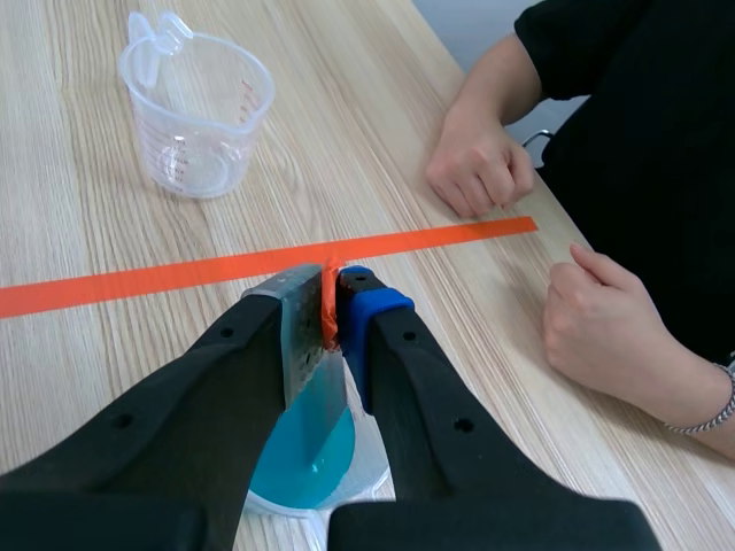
what depth is the blue liquid located at x=307, y=457 at
Give it in centimeters. Roughly is fine. -> 24 centimetres.
what depth is pixel x=196, y=237 at
Give it in centimeters. Roughly is fine. -> 32 centimetres.
what depth is the sheet located at x=330, y=308 at
Give it in centimeters. Roughly is fine. -> 12 centimetres.
what depth is pixel x=403, y=226 at
Give it in centimeters. Roughly is fine. -> 41 centimetres.
what depth is pixel x=597, y=158 at
Give it in centimeters. Roughly is fine. -> 51 centimetres.
what depth is pixel x=474, y=246 at
Give it in centimeters. Roughly is fine. -> 43 centimetres.
Report the depth value at pixel x=671, y=507. Give it in centimeters. Roughly is fine. -> 35 centimetres.
